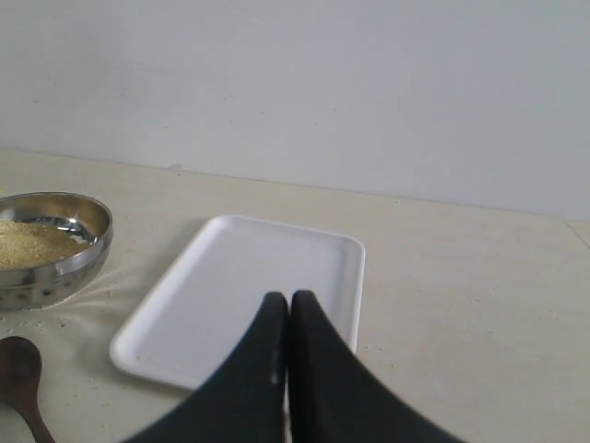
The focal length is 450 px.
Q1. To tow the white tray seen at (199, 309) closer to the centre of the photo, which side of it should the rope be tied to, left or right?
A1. Right.

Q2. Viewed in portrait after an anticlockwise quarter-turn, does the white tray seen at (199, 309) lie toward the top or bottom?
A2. Bottom.

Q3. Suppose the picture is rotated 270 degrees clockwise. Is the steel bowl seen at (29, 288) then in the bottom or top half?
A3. Bottom.

